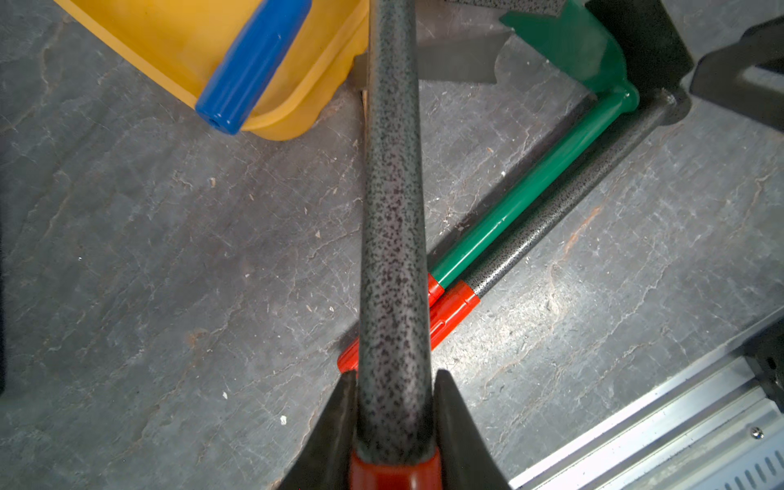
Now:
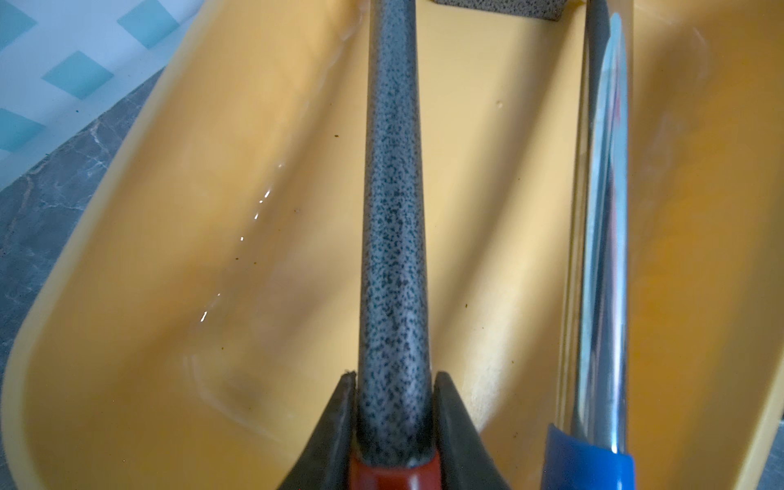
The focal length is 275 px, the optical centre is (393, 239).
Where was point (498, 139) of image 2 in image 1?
out of view
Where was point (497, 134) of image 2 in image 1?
out of view
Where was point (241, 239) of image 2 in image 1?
out of view
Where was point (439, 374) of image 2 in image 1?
on the gripper
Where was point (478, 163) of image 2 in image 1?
out of view
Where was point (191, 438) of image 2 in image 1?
[109, 19]
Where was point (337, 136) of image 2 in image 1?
out of view
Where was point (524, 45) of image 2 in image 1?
out of view
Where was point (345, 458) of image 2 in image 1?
on the gripper
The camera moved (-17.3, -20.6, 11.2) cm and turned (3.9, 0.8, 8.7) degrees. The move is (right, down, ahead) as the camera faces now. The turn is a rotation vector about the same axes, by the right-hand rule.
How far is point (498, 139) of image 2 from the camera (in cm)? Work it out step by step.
Match in image 1: out of view, so can't triangulate
Depth ≈ 17.1 cm
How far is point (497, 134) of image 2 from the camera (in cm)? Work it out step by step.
Match in image 1: out of view, so can't triangulate
Depth ≈ 17.2 cm
